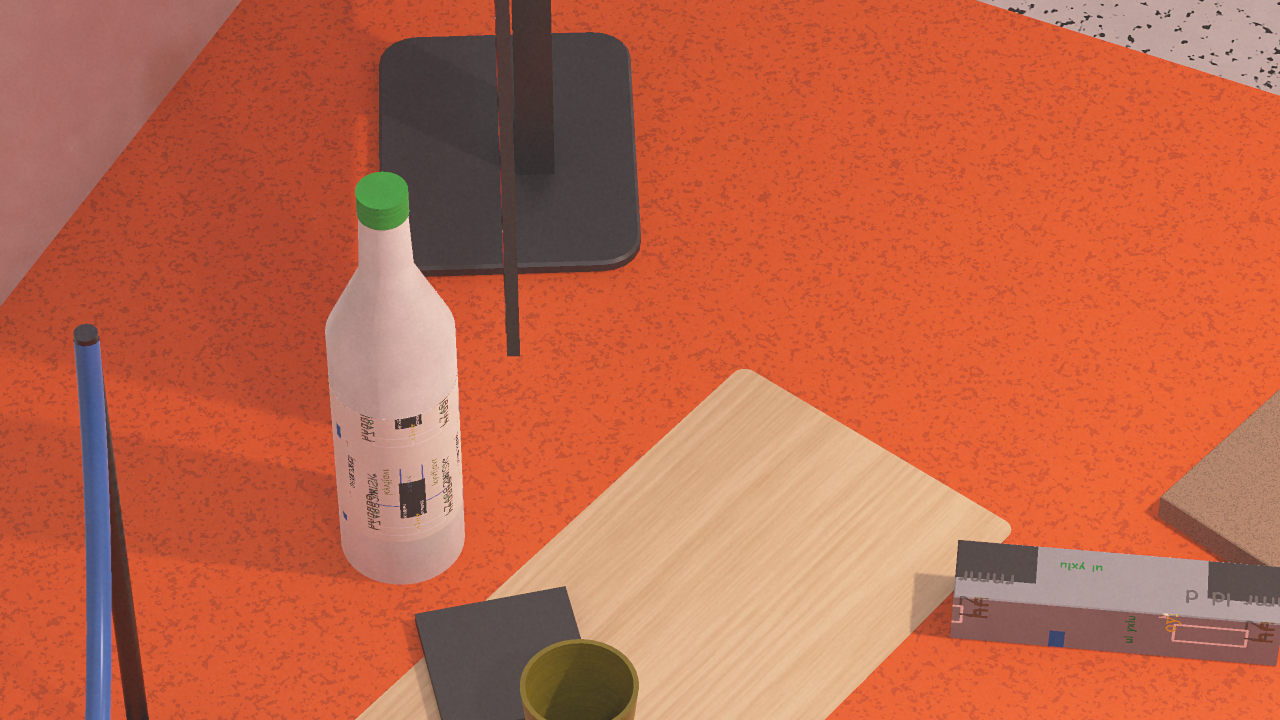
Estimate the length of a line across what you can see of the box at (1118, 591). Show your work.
Actual size ≈ 5.9 cm
Edges: (1113, 651), (1122, 554)
Size in the image = √((1122 − 1113)² + (651 − 554)²) = 97 px
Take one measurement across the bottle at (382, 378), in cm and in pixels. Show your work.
Actual size ≈ 7.5 cm
Edges: (329, 382), (457, 373)
Size in the image = √((457 − 329)² + (382 − 373)²) = 128 px
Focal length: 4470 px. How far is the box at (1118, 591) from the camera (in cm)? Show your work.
Distance = focal length × actual size / size in the image = 4470 × 5.9 / 97 = 271.9 cm
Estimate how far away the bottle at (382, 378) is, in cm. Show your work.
Distance = focal length × actual size / size in the image = 4470 × 7.5 / 128 = 261.9 cm
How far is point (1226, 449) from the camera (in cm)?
276.4
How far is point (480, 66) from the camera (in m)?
3.01
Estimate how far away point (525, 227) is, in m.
2.91
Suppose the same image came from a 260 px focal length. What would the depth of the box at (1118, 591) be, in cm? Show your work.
Distance = focal length × actual size / size in the image = 260 × 5.9 / 97 = 15.8 cm
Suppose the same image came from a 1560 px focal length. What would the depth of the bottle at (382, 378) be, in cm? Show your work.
Distance = focal length × actual size / size in the image = 1560 × 7.5 / 128 = 91.4 cm
